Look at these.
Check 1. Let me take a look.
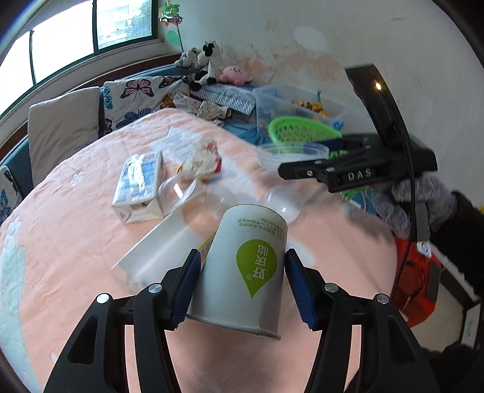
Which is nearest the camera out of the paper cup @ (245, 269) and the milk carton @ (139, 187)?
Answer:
paper cup
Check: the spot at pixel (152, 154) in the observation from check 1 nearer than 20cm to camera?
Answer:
No
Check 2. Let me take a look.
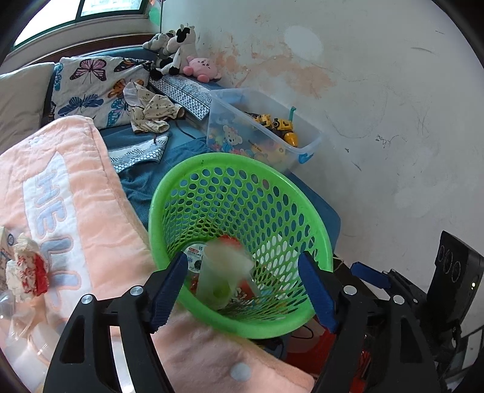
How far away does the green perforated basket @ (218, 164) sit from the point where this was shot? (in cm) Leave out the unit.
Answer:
29.3
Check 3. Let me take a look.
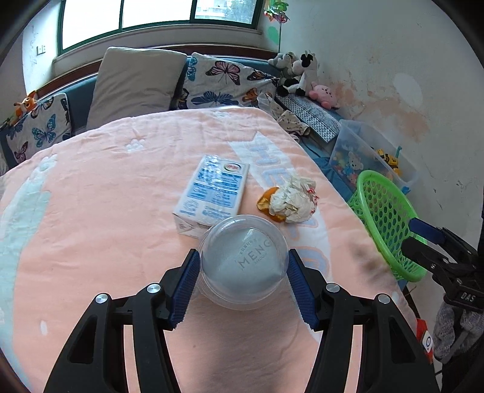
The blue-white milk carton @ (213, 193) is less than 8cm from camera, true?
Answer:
No
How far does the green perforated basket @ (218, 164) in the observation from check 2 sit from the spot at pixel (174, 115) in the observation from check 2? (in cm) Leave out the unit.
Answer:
72.0
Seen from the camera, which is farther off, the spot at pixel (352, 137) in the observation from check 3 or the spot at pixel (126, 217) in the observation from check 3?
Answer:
spot at pixel (352, 137) in the observation from check 3
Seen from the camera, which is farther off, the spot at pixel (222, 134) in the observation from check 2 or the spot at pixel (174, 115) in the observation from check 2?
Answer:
spot at pixel (174, 115) in the observation from check 2
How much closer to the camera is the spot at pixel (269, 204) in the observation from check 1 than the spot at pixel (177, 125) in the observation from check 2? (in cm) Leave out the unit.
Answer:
57.8
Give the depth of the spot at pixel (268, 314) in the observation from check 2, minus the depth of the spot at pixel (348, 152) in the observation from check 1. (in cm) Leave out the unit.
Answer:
7.9
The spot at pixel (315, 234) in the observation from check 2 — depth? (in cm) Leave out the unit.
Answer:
29.8
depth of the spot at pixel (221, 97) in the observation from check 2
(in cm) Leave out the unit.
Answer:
67.9
